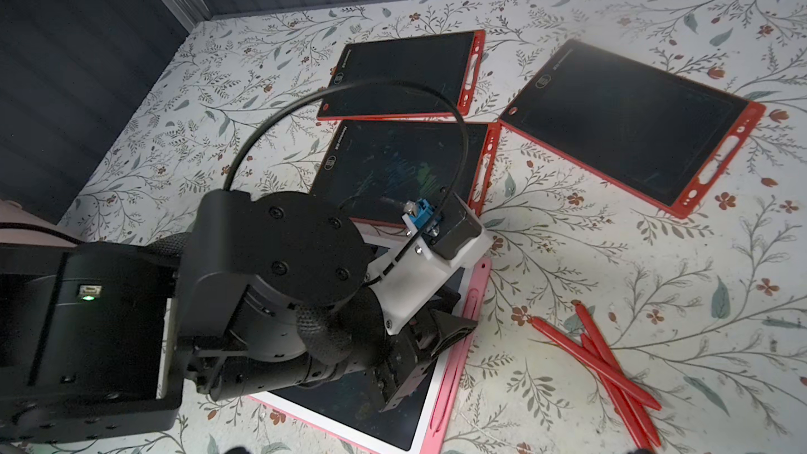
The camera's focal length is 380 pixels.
Question: What's the biggest dimension of the tablet located at (650, 129)?
A) 0.157 m
B) 0.221 m
Answer: B) 0.221 m

Question: Farther one, the tablet located at (650, 129) or the red stylus located at (561, 340)?
A) the tablet
B) the red stylus
Answer: A) the tablet

